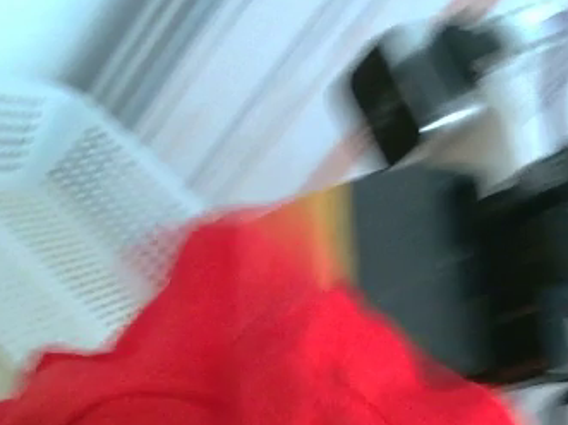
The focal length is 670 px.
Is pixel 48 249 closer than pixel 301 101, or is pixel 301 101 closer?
pixel 48 249

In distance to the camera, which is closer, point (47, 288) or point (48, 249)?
point (47, 288)

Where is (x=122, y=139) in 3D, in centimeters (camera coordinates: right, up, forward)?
(-16.2, 7.2, 70.1)

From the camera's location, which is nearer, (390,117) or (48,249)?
(390,117)

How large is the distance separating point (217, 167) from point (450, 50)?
0.567m

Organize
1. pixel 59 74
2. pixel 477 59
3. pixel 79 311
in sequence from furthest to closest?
pixel 59 74 > pixel 79 311 > pixel 477 59

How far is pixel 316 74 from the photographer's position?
72.4cm

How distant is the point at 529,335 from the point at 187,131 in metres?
0.651

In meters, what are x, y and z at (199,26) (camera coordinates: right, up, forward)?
(-0.091, 0.204, 0.769)

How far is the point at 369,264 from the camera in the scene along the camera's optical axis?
0.167 metres

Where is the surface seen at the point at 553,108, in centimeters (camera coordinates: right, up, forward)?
(26.1, 10.1, 63.6)

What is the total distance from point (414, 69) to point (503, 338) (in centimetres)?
9.7

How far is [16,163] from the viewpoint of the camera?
689mm

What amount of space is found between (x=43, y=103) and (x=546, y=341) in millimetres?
613

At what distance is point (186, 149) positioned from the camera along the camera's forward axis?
0.787 m

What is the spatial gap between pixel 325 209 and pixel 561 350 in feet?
0.227

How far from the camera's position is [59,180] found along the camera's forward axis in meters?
0.719

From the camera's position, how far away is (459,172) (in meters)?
0.195

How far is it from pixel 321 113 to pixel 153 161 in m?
0.182

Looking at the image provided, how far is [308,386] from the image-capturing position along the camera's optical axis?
0.247 ft

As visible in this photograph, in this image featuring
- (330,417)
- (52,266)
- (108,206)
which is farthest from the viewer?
(108,206)

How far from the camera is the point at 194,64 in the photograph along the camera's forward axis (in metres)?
0.775

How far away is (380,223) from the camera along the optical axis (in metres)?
0.173
